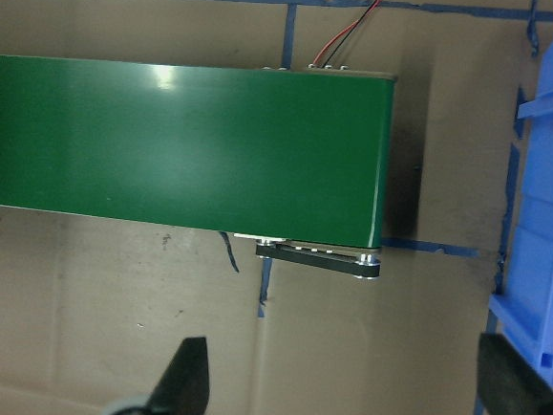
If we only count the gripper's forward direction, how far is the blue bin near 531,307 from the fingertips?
Ignoring sideways offset, the blue bin near 531,307 is ahead of the fingertips along the gripper's axis by 20.1 cm.

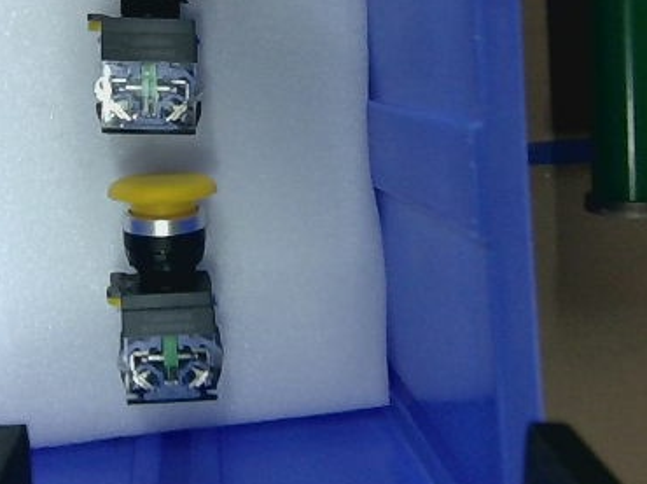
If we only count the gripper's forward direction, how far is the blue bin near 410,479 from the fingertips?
Ignoring sideways offset, the blue bin near 410,479 is ahead of the fingertips along the gripper's axis by 10.8 cm.

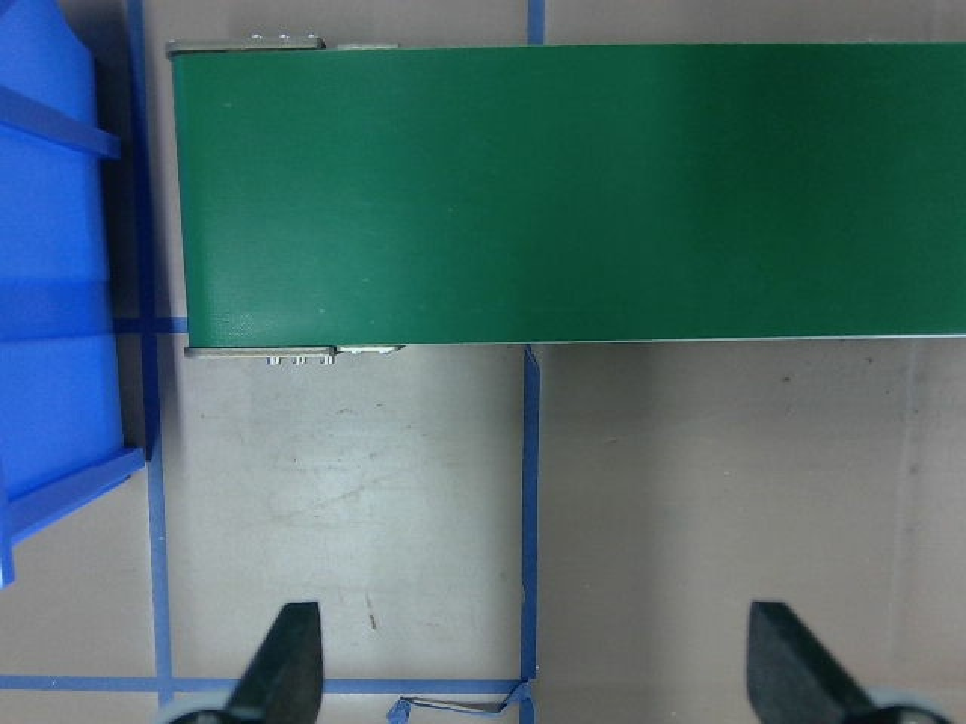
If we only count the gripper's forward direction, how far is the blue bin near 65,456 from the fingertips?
Ignoring sideways offset, the blue bin near 65,456 is ahead of the fingertips along the gripper's axis by 21.5 cm.

